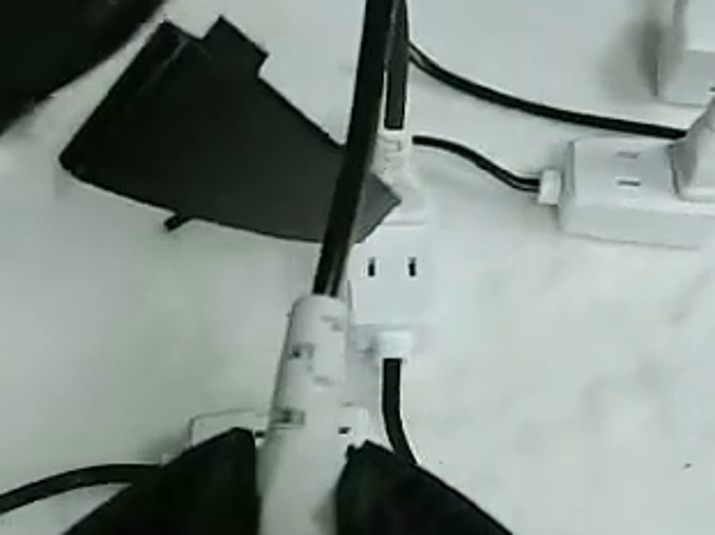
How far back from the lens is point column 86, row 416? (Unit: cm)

28.2 cm.

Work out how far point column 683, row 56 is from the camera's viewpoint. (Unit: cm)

34.7 cm.

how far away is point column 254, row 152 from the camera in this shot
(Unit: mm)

220 mm.

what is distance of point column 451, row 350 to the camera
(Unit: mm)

297 mm.

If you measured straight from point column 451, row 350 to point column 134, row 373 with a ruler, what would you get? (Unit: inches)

3.5 in.

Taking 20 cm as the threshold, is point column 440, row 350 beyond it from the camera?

Yes.

